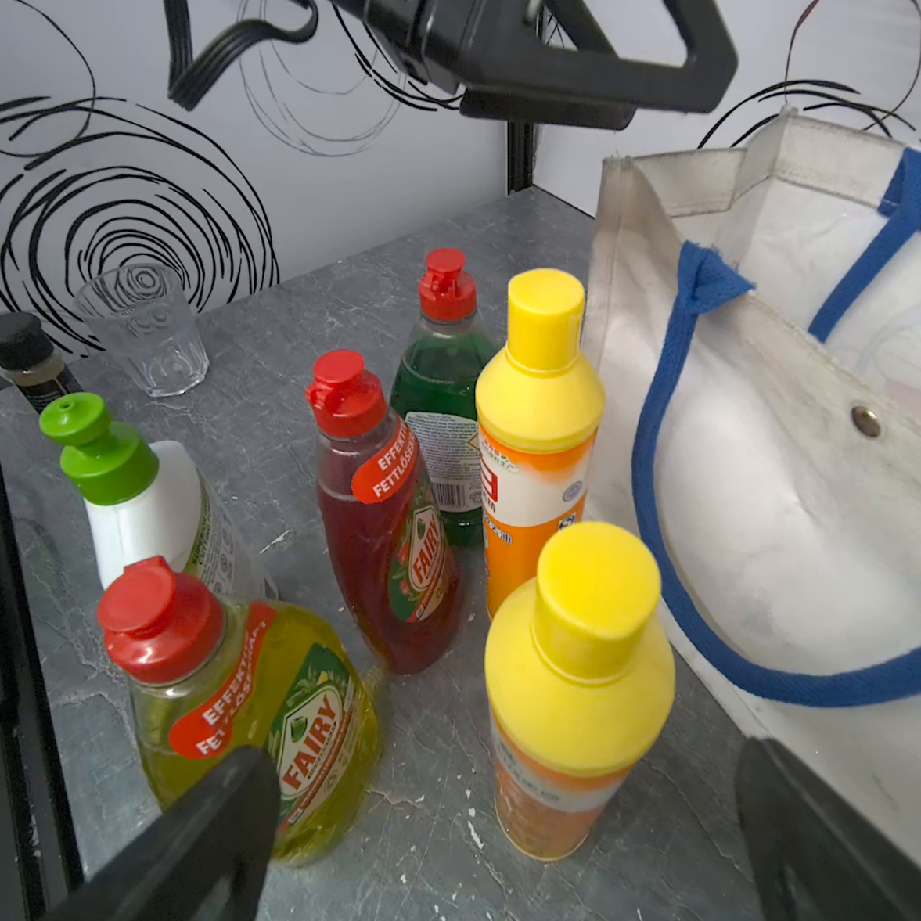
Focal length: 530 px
Is the drooping handle near (819,689) to the gripper's left or to its right?
Right, no doubt.

Quick check: fingertips to the drooping handle near (819,689), along the approach axis, how far?
About 9.5cm.

